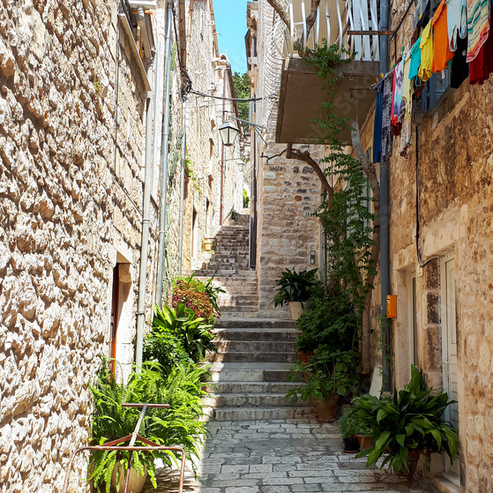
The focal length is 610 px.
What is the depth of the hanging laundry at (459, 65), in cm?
427.0
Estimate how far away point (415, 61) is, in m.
4.980
